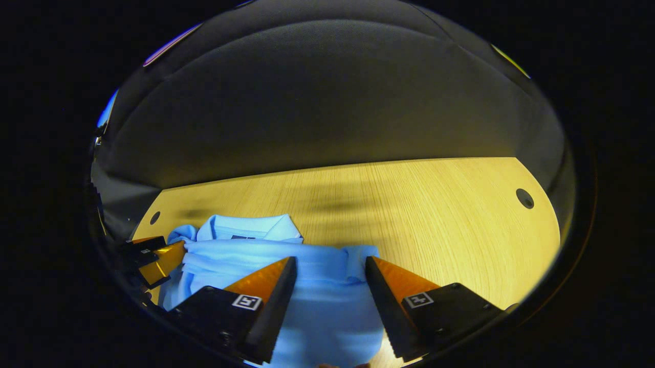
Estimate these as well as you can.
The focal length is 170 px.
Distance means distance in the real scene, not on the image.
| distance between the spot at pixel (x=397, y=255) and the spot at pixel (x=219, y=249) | 0.202m |
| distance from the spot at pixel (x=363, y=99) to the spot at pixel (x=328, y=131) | 0.067m |
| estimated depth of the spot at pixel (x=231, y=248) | 0.154m |
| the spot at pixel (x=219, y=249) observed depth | 0.154m |
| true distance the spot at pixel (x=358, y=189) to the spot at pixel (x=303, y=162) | 0.106m |
